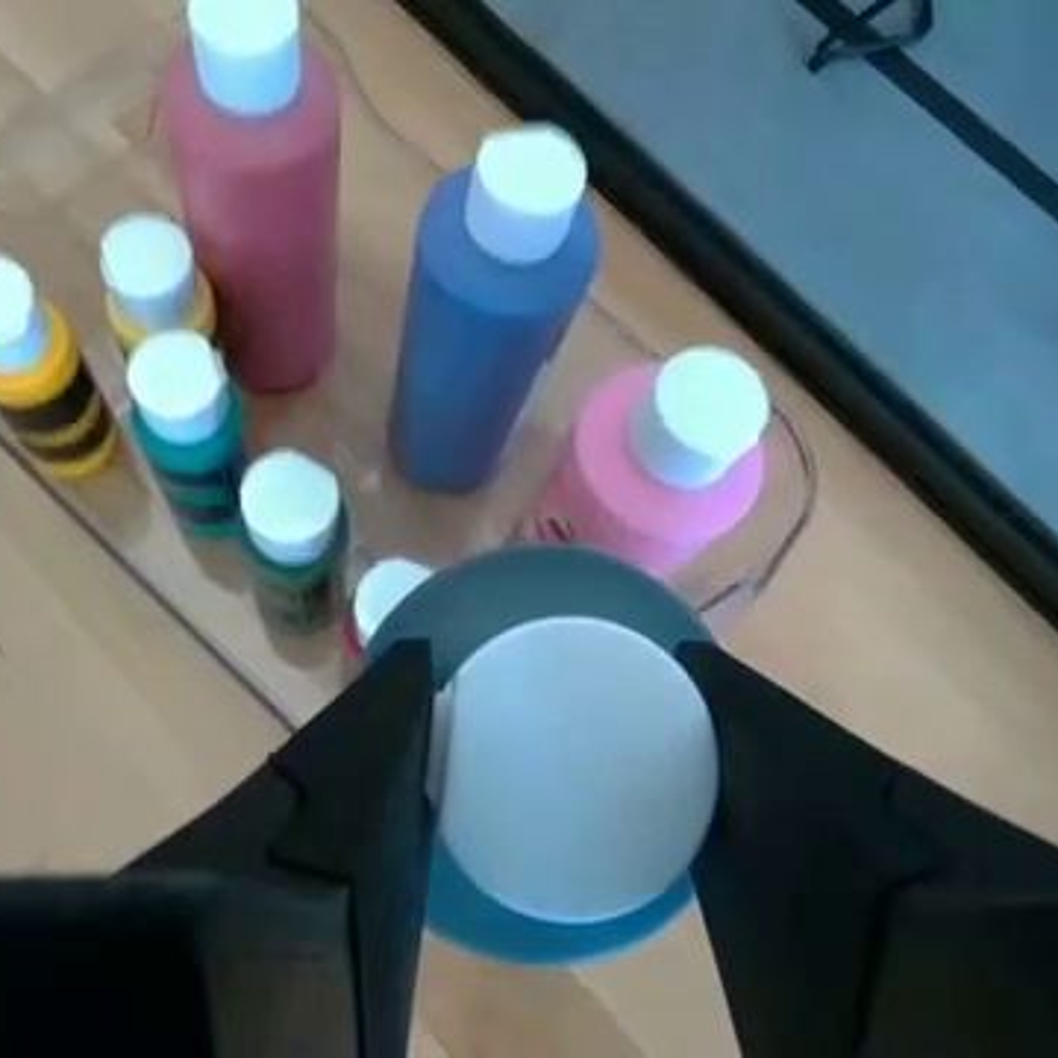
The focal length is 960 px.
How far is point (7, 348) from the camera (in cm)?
27.4
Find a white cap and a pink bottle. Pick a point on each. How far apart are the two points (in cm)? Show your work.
White cap: pixel (530, 163), depth ≈ 23.1 cm
Pink bottle: pixel (251, 86), depth ≈ 24.3 cm
Difference in the image plane ≈ 7.4 cm
Depth difference = 24.3 − 23.1 = 1.2 cm
Distance = √(difference in the image plane² + depth difference²) = √(7.4² + 1.2²) = 7.5 cm
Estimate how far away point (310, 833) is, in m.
0.06
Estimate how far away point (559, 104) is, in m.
0.43
